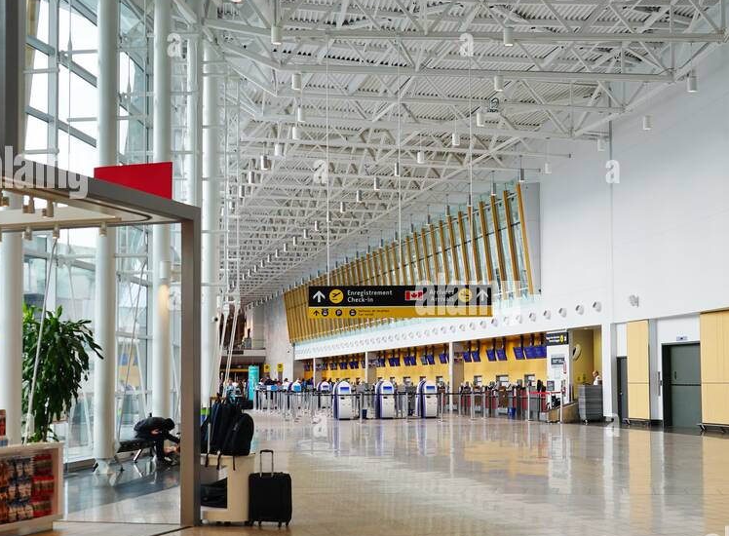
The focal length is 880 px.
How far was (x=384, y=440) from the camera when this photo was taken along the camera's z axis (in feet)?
65.8

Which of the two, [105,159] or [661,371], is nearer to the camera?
[105,159]

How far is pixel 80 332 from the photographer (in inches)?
490

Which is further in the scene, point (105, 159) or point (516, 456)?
point (516, 456)

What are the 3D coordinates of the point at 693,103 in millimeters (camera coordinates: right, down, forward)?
(7919, -3970, 20956)

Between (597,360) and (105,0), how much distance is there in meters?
20.2

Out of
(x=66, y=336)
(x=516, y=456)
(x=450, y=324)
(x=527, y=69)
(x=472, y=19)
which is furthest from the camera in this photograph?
(x=450, y=324)

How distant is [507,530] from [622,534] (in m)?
1.00

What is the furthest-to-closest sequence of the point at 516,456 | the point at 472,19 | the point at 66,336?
the point at 472,19 > the point at 516,456 > the point at 66,336

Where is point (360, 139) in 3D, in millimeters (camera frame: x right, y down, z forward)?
(-89, -4094, 29160)

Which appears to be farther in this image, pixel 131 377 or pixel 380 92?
pixel 380 92

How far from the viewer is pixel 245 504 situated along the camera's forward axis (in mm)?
8276

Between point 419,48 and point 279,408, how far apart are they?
2875 cm

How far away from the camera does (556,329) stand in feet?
96.3

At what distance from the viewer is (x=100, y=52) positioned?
13082 millimetres

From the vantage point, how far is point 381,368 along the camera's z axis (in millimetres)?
51231

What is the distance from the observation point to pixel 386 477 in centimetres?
1221

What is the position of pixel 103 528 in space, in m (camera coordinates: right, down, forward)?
(-2.35, 2.37, 8.16)

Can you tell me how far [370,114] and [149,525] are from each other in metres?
20.2

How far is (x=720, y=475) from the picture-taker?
11333 mm

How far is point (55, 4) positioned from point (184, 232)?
661 centimetres

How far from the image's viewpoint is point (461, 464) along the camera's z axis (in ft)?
45.6

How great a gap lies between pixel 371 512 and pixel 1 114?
16.1 feet
